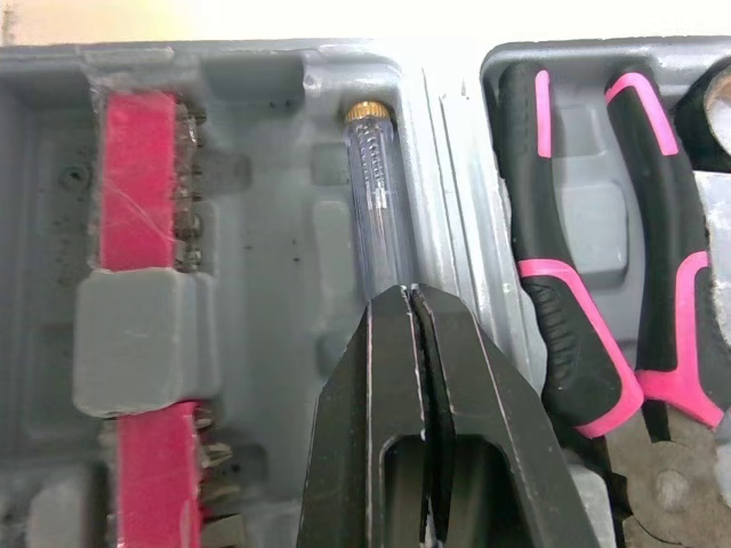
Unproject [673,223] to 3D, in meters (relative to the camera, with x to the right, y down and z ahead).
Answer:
(0.078, -0.013, 0.112)

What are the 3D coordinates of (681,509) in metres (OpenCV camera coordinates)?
(0.071, 0.053, 0.099)

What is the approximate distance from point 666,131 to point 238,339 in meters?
0.12

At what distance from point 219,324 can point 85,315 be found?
0.03 m

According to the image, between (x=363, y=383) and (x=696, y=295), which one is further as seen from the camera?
(x=696, y=295)

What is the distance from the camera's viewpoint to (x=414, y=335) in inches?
2.93

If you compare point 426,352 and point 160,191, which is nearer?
point 426,352

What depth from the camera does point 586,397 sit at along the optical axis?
0.10m

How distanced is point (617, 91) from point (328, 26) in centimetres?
8.3

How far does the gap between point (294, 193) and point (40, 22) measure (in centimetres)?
8.7

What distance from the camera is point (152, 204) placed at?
4.02 inches

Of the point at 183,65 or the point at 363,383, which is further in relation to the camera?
the point at 183,65

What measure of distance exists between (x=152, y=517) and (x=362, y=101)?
10.6cm

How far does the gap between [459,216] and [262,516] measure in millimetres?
82

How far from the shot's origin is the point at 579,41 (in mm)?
121

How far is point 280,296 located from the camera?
111 millimetres

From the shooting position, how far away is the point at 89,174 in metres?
0.11

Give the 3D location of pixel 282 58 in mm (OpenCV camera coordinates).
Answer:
(-21, -55, 114)

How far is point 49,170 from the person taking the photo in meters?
0.11

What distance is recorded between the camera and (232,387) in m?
0.10

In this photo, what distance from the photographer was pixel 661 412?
0.10 meters
